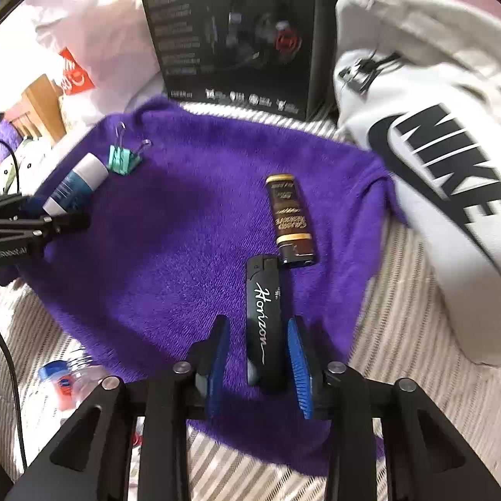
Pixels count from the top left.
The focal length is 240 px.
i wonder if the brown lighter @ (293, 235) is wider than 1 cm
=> yes
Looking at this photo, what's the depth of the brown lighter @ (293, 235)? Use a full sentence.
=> The brown lighter @ (293, 235) has a depth from the camera of 6.1 in.
